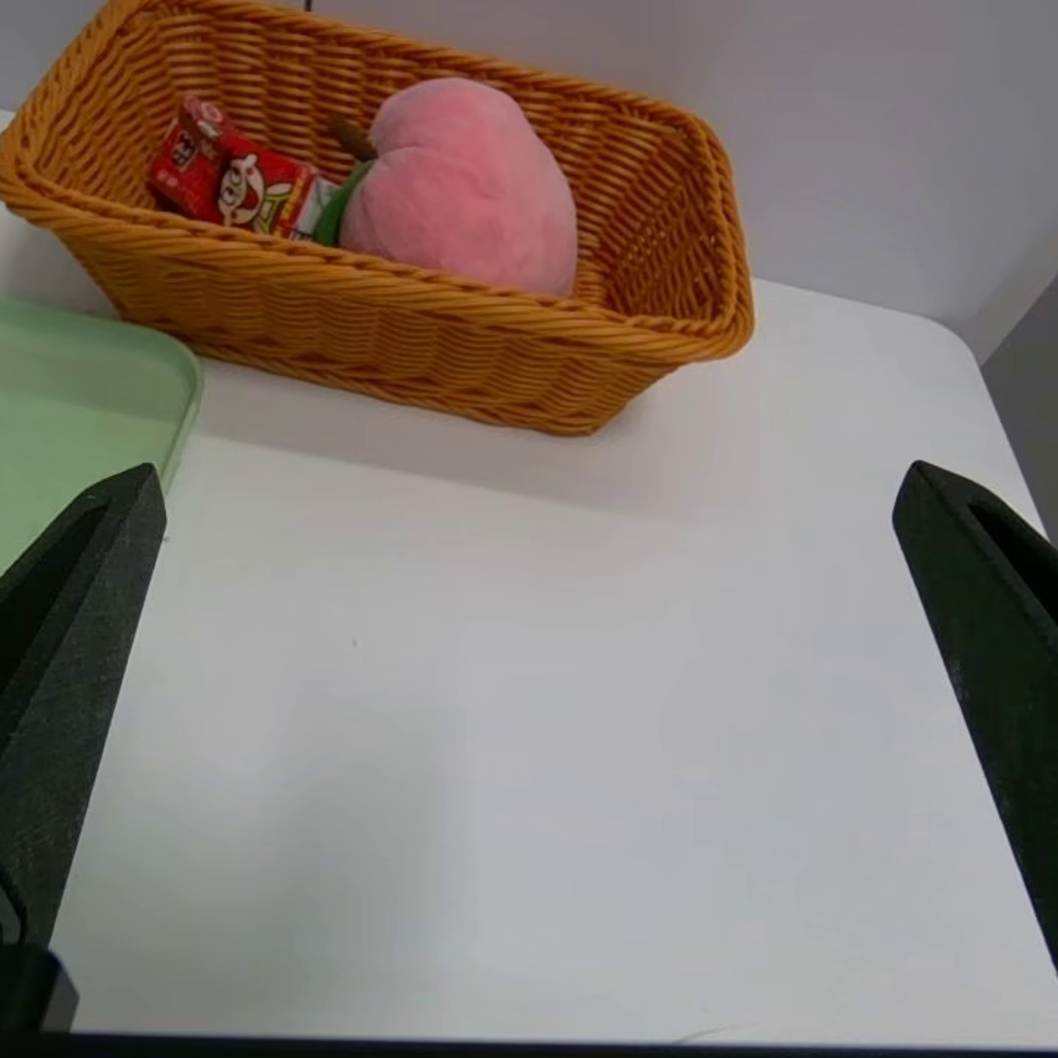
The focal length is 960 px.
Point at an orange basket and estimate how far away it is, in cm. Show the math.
Pixel: (413, 335)
Edge pixels: (11, 124), (750, 305)
Span in pixels = sqrt((750 - 11)^2 + (305 - 124)^2) = 761 px
True span: about 29.0 cm
Distance from the camera = focal length * true span / span in pixels = 960 * 29.0 / 761 = 36.6 cm
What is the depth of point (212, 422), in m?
0.398
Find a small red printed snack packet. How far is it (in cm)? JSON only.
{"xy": [231, 181], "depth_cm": 41.6}
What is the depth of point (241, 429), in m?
0.399
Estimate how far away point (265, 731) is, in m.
0.317
